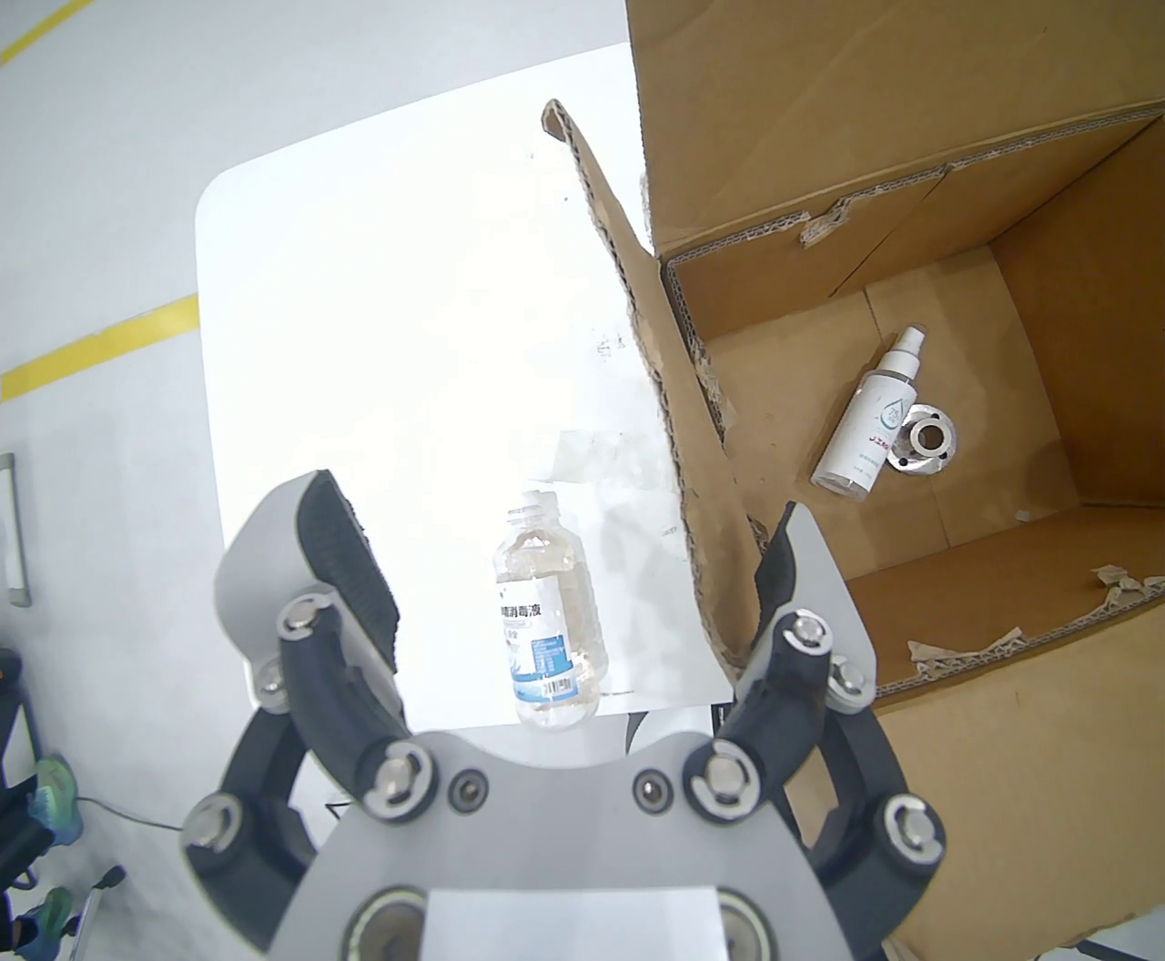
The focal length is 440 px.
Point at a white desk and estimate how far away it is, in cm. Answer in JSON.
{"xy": [411, 319], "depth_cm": 39.8}
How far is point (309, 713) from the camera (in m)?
0.07
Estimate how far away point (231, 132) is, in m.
1.12
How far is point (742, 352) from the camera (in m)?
0.36
